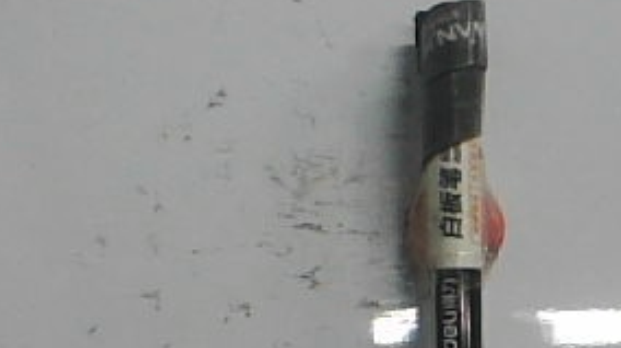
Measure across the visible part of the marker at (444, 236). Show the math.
Actual span ≈ 2.9 cm
Opposite edges: (407, 236), (504, 236)
Span in pixels = 504 - 407 = 97 px
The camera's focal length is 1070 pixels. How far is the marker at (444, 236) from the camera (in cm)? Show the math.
Distance = focal length × actual span / span in pixels = 1070 × 2.9 / 97 = 32.0 cm
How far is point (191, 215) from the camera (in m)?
0.341
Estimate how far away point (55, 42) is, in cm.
34.5
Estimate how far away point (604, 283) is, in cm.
34.5
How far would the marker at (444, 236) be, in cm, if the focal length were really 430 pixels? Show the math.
Distance = focal length × actual span / span in pixels = 430 × 2.9 / 97 = 12.9 cm
